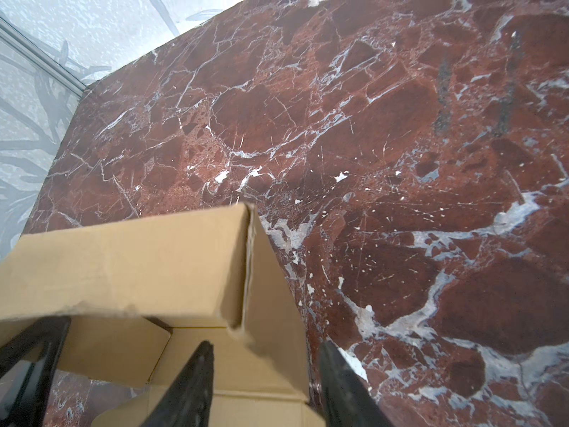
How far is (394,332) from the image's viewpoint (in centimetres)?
19.4

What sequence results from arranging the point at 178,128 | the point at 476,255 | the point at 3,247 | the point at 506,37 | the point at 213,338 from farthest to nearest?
the point at 3,247, the point at 178,128, the point at 506,37, the point at 213,338, the point at 476,255

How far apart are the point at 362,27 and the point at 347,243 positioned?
0.875 feet

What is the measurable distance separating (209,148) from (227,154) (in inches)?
1.57

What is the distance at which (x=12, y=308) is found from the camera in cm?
10.0

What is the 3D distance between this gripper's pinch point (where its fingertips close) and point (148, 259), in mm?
58

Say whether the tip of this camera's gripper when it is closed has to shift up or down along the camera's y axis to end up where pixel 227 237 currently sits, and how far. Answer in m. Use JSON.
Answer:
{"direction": "up", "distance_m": 0.042}

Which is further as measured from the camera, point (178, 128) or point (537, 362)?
point (178, 128)

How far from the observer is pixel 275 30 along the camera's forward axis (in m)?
0.388

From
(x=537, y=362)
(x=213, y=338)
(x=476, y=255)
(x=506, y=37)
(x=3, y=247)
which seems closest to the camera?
(x=537, y=362)

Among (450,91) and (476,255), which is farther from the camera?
(450,91)

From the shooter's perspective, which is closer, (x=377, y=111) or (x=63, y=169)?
(x=377, y=111)

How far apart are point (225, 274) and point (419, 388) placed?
175 mm

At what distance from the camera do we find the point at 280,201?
0.893 feet

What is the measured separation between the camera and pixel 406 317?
0.195 m

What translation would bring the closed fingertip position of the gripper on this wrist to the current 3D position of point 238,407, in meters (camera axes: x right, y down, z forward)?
(-0.029, 0.097, 0.099)

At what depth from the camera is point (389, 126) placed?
257 mm

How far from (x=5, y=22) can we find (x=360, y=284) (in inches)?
37.05

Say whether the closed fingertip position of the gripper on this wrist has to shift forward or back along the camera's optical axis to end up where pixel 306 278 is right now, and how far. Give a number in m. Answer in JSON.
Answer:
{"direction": "forward", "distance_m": 0.138}

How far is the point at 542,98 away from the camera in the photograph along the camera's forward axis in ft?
0.713

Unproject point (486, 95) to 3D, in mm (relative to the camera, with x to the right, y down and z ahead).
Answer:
(179, -99, 234)

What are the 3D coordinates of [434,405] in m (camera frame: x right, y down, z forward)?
(0.100, 0.122, 0.172)

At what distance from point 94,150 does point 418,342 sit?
2.085ft

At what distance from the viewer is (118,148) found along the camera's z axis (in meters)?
0.452

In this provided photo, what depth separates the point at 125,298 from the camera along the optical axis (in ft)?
0.293

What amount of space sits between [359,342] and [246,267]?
0.487 ft

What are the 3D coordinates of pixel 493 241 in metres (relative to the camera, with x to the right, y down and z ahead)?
(0.154, 0.020, 0.194)
